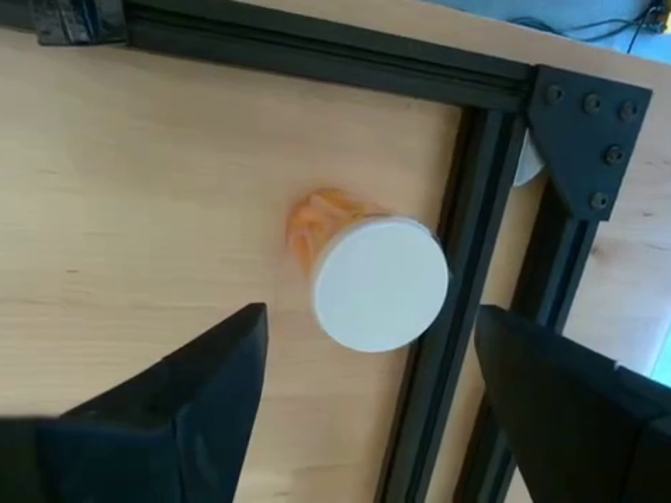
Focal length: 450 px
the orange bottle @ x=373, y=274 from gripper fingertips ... 3.2 centimetres
